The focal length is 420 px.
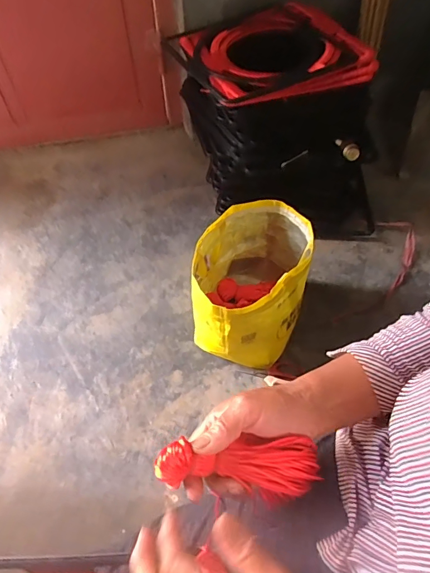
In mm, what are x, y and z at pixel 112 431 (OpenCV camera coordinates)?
(-201, 284, 817)

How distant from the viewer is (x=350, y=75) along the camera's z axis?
81.8cm

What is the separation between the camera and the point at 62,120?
1.24m

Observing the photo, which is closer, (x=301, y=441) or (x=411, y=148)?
(x=301, y=441)

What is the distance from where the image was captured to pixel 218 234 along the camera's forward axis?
2.685 ft

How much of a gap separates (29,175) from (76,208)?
0.17 meters

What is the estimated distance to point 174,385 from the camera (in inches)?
34.31

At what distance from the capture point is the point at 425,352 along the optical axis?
42.0 centimetres

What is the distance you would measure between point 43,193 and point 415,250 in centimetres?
101.0

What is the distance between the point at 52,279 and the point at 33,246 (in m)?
0.13

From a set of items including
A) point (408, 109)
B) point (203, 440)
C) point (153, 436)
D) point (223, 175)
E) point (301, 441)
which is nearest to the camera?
point (203, 440)

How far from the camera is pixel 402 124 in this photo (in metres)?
1.39

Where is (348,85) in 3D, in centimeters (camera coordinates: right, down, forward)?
(26.4, -39.7, 82.4)

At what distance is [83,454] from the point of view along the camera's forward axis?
79.6 cm

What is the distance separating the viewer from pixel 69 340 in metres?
0.94

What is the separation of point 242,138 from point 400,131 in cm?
78.7

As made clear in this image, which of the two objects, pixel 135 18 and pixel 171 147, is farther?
pixel 171 147

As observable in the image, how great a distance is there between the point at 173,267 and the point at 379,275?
1.651 ft

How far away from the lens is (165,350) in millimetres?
918

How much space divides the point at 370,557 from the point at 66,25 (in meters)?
1.26

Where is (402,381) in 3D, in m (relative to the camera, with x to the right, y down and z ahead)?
(0.187, 0.095, 0.415)

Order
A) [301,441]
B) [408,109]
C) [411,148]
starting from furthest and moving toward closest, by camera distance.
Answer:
[408,109]
[411,148]
[301,441]

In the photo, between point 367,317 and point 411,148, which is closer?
point 367,317
